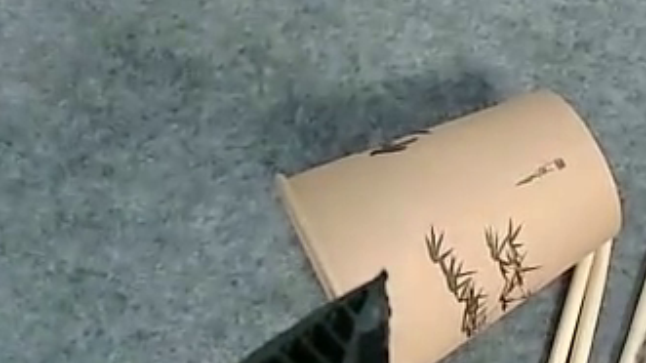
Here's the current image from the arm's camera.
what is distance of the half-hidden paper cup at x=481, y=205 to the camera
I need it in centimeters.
That's 24.4 cm.

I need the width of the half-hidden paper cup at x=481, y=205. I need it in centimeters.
Around 5.8 cm across.

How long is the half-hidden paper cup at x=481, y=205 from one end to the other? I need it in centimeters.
8.9 cm end to end.

